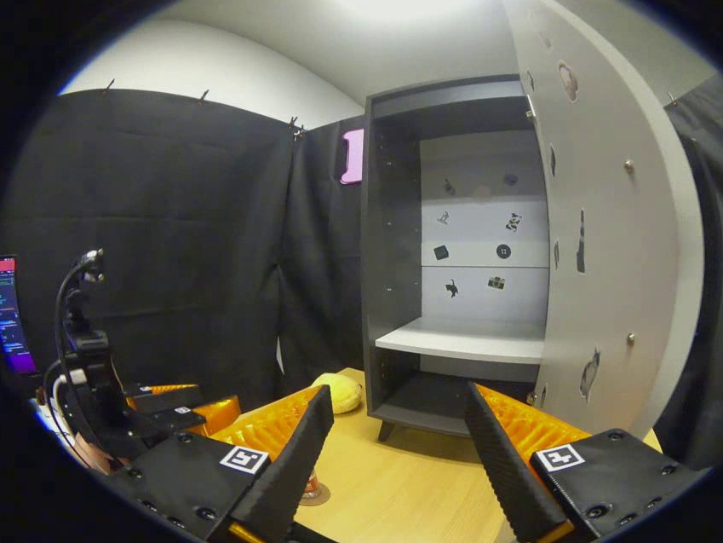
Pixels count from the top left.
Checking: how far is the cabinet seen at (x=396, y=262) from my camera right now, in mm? 661
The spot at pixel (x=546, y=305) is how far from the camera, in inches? 24.3
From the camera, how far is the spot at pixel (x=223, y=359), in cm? 110.0
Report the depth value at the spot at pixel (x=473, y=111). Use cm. 49.6
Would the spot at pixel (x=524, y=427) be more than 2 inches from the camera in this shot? Yes
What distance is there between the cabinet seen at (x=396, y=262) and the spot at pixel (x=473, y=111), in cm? 46.7
